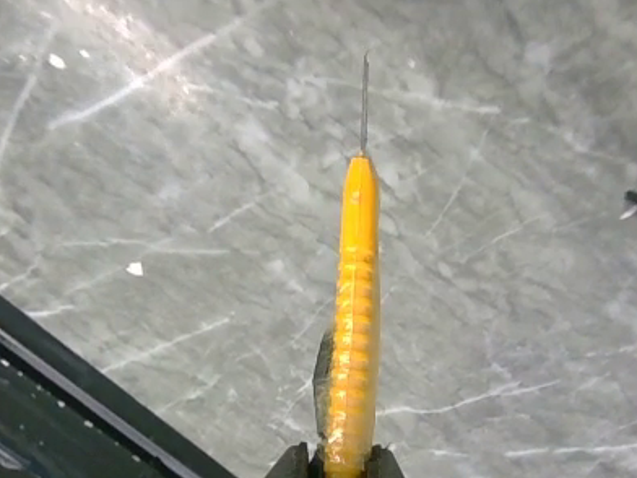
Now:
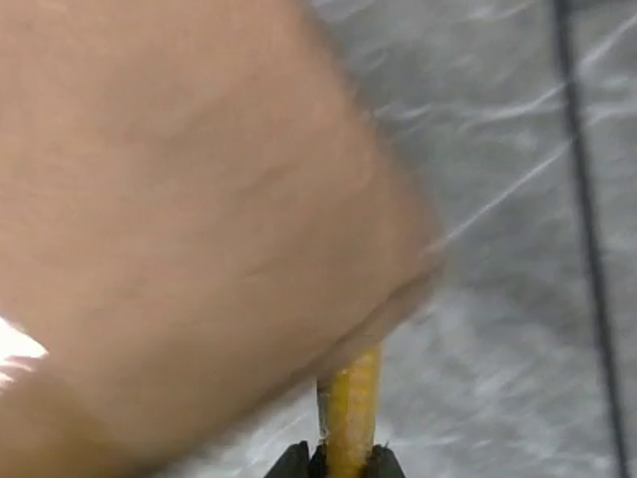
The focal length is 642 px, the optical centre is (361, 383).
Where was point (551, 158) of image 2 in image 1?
out of view
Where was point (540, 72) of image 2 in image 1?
out of view
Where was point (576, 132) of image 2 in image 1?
out of view
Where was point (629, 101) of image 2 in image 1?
out of view
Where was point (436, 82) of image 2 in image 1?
out of view
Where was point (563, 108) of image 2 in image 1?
out of view
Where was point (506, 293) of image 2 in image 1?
out of view
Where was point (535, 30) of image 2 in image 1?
out of view
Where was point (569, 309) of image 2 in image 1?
out of view
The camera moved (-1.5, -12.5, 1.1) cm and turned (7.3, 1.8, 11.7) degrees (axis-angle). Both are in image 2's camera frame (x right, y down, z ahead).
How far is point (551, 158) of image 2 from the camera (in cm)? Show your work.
In image 1: out of view, so can't triangulate
Depth by eye ~ 25.9 cm
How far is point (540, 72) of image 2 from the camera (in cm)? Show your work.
In image 1: out of view, so can't triangulate
Depth by eye ~ 24.7 cm
